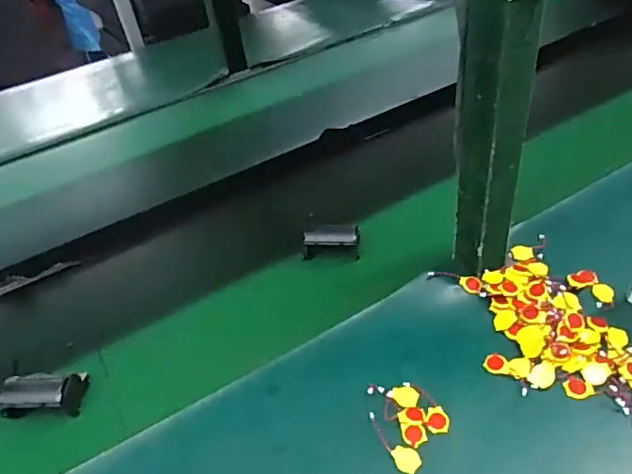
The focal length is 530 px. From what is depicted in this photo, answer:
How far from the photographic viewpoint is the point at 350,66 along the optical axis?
3.919ft

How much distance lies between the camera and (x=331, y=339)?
0.53 m

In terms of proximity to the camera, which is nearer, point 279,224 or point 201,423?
point 201,423

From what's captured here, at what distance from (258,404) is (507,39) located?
0.38 meters

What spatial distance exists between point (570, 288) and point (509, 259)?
71 millimetres

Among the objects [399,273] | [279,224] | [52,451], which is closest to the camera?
[52,451]

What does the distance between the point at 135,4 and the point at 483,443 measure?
128.4cm

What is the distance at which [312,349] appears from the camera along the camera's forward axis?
1.736 feet

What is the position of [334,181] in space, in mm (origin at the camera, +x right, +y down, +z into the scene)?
(30, -89, 859)

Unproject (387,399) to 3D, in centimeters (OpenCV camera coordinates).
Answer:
(6.7, 15.0, 48.4)

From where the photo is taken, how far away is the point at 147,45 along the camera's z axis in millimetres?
1365

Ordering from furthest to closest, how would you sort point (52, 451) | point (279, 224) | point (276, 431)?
1. point (279, 224)
2. point (52, 451)
3. point (276, 431)

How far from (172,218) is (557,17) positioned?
1.14 m

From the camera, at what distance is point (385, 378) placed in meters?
0.50

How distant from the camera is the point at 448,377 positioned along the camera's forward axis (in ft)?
1.65

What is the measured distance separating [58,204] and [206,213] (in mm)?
284

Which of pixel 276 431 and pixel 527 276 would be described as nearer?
pixel 276 431

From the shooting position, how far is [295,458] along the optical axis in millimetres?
457

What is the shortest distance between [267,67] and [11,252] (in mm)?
616

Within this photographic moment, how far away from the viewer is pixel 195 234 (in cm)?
78.8

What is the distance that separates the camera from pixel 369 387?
49.2 centimetres

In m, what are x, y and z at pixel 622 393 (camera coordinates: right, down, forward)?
(0.274, 0.140, 0.463)

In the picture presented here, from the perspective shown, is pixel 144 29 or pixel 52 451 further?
pixel 144 29
